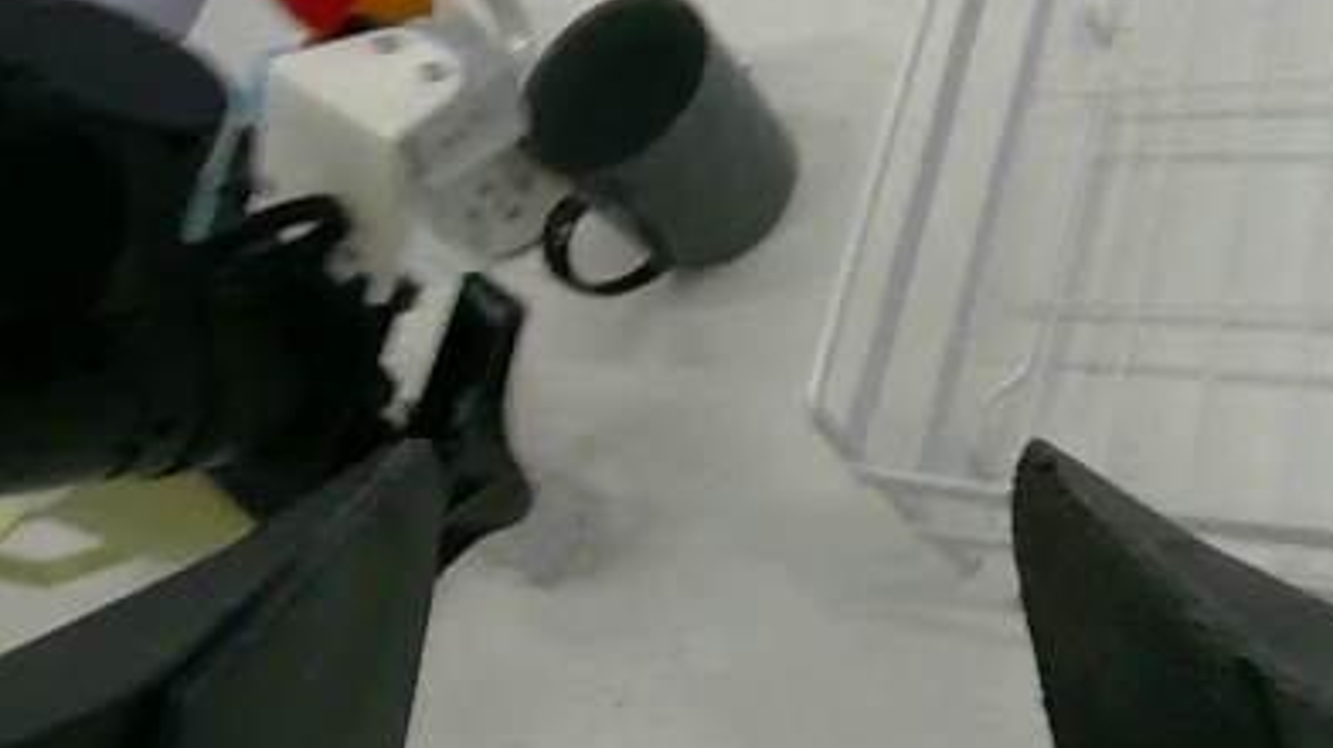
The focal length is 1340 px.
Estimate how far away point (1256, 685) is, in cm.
8.1
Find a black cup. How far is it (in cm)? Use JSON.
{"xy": [661, 137], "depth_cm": 50.0}
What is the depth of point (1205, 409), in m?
0.444
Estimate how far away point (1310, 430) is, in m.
0.424
